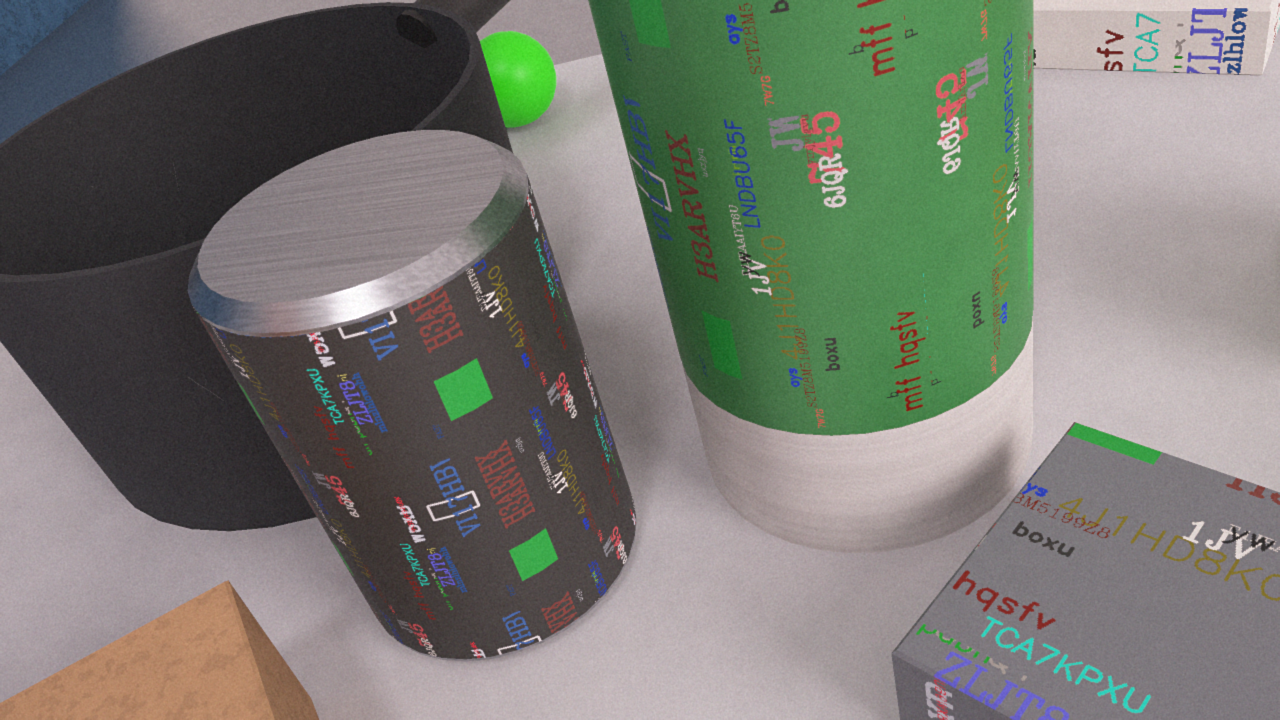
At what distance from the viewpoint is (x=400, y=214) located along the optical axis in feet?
0.712

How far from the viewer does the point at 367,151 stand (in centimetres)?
24.5

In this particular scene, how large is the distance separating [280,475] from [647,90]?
16.9 centimetres

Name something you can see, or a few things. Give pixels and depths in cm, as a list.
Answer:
- ball [519, 76]: 47.5 cm

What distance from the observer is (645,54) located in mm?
200

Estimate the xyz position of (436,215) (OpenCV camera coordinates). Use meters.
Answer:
(-0.040, -0.029, 0.213)

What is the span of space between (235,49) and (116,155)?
5.8 centimetres

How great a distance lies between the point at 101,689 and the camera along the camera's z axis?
0.221 m

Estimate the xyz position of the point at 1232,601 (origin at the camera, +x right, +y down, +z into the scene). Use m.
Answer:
(0.110, 0.045, 0.199)

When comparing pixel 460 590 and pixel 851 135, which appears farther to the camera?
pixel 460 590

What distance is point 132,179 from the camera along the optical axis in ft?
1.298

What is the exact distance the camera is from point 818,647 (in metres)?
0.246

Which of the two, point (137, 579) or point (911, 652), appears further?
point (137, 579)

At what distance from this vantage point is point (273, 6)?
12.450 feet

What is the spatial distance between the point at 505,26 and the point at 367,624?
301.6cm

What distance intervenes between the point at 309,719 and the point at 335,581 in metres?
0.056

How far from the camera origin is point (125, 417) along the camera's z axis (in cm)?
29.7

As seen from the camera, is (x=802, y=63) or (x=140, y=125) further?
(x=140, y=125)
